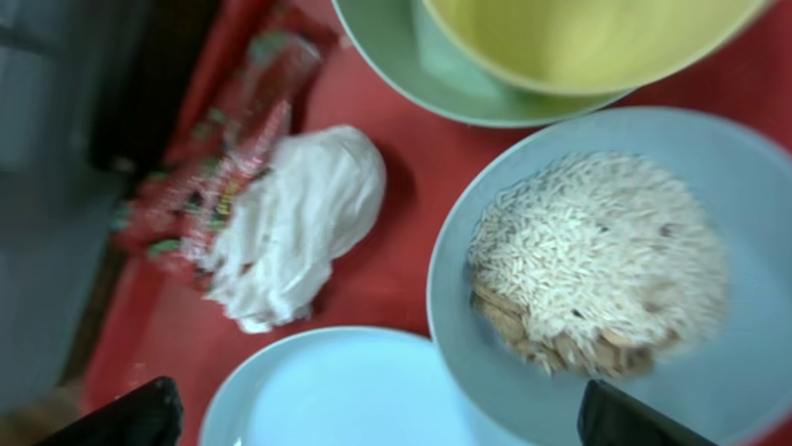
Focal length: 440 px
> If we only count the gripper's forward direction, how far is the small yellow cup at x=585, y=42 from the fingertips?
10.3 centimetres
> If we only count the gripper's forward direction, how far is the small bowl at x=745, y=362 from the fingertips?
4.6 centimetres
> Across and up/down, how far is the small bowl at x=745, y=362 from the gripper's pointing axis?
12.6 centimetres to the right, 2.9 centimetres down
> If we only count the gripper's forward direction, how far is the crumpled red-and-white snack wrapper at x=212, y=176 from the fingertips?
11.8 centimetres
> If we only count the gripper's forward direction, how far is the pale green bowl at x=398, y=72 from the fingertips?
8.5 centimetres
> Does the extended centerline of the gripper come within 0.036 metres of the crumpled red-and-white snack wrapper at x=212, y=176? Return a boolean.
false
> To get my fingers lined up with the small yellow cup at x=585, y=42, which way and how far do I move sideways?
7.5 centimetres to the right
